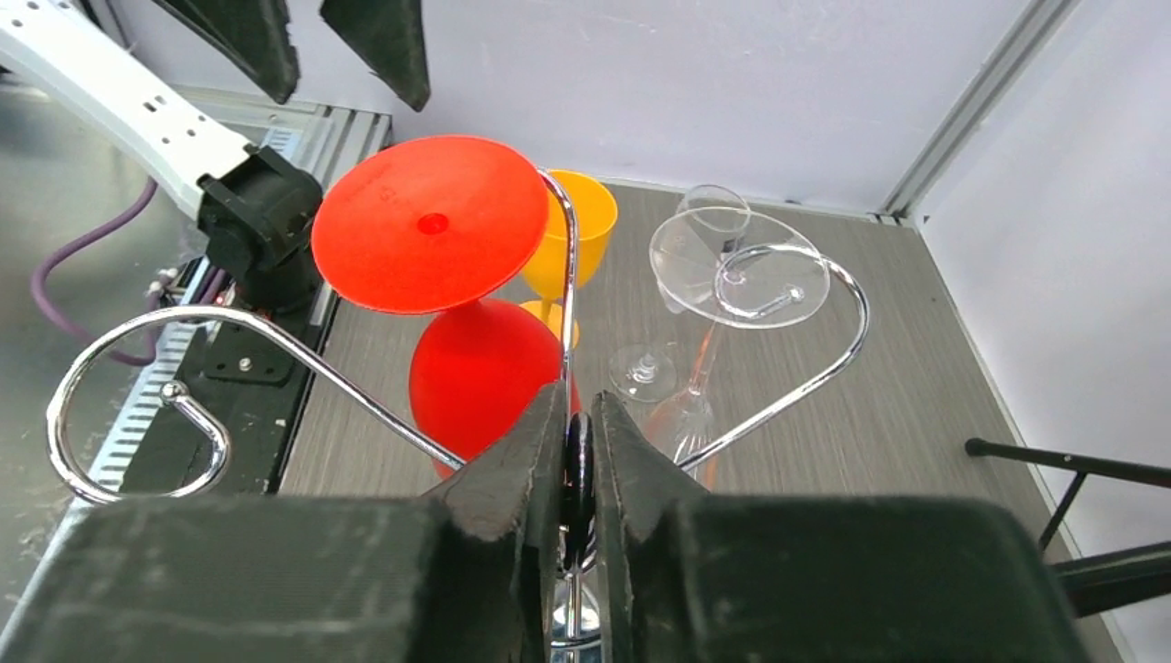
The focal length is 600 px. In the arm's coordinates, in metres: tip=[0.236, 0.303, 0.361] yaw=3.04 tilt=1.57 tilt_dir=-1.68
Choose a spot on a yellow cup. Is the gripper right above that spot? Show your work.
Yellow cup: at (595, 203)
Where the gripper would land: below the picture
Error right in the picture ≈ 0.049 m
Error up in the picture ≈ 0.322 m
Picture right, in the arm's axes = (cos(yaw), sin(yaw)) = (cos(3.04), sin(3.04)) = (-0.995, 0.101)
Picture up, in the arm's axes = (-sin(yaw), cos(yaw)) = (-0.101, -0.995)
Move = error right × picture right + error up × picture up = 0.049 × (-0.995, 0.101) + 0.322 × (-0.101, -0.995) = (-0.081, -0.315) m
Goal = tip + move = (0.236, 0.303) + (-0.081, -0.315) = (0.155, -0.012) m
Distance to move = √((-0.081)² + (-0.315)²) = 0.325 m
Lined up (within 0.02 m)? 0.325 ≥ 0.02, so no
